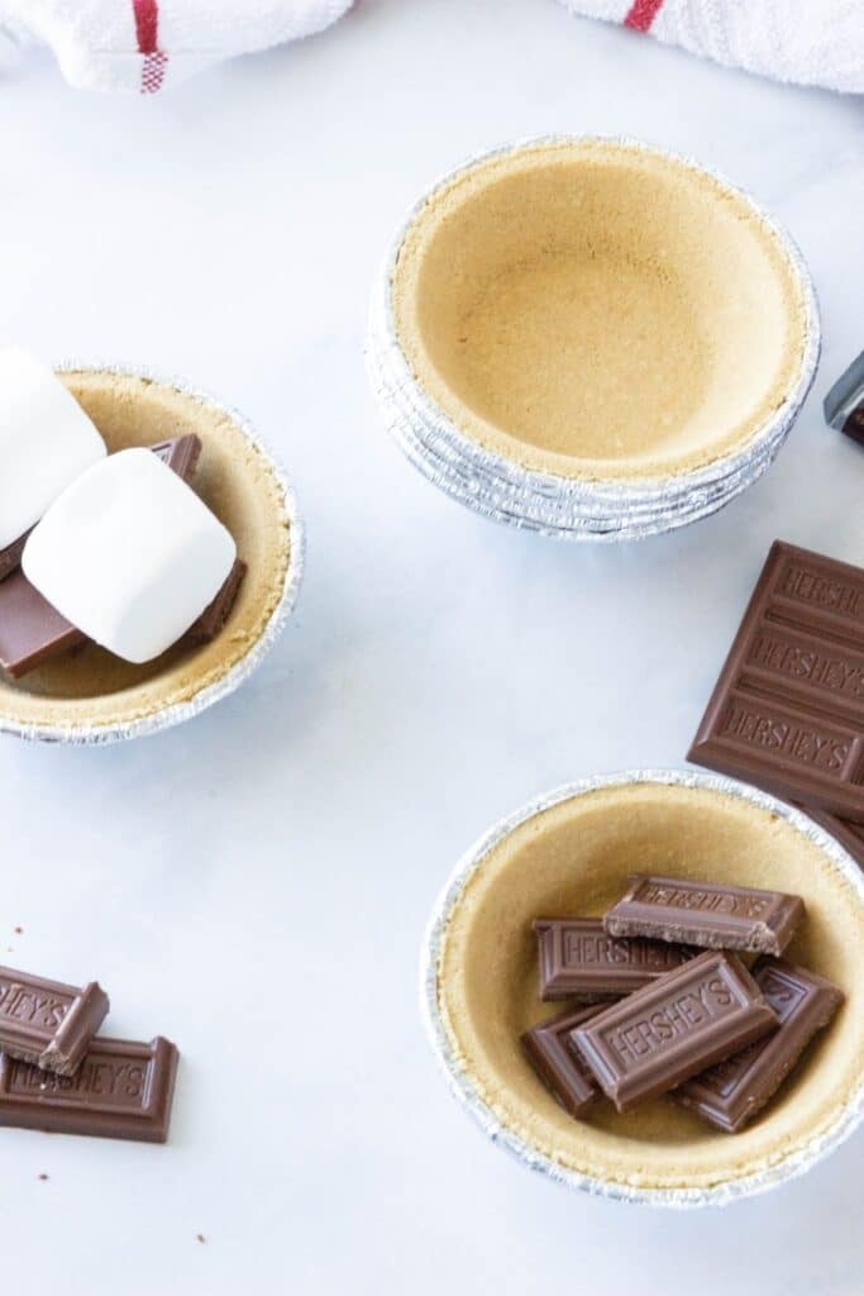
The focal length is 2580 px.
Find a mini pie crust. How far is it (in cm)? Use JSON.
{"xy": [597, 311], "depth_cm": 52.7}
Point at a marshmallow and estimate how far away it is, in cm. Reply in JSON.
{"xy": [129, 553], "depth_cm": 47.2}
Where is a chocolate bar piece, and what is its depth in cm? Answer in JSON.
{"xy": [673, 1028], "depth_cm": 46.4}
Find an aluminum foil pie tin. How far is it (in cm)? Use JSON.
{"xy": [553, 489], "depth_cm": 48.3}
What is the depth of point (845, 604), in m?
0.514
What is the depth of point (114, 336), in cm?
53.6
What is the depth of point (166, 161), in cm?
55.0
